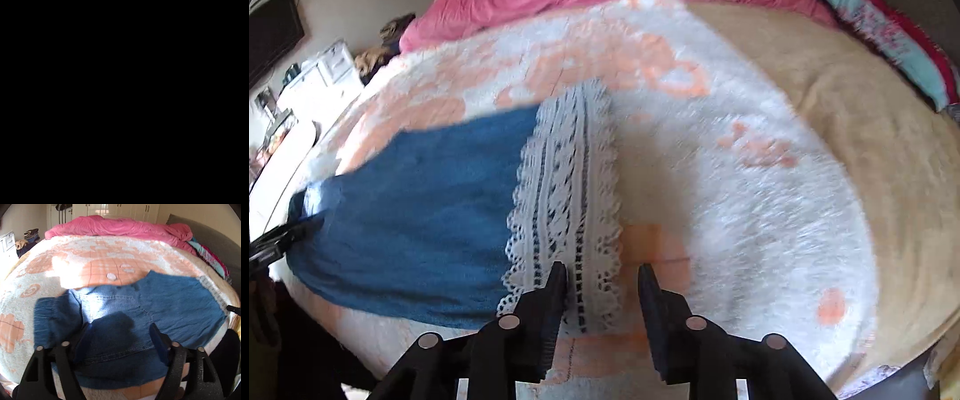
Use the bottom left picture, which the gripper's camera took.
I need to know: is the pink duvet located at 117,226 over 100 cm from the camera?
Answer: no
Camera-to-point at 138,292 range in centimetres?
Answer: 19.0 cm, roughly.
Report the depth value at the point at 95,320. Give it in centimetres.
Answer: The depth is 13.6 cm.
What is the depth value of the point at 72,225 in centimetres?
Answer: Looks like 49.3 cm.
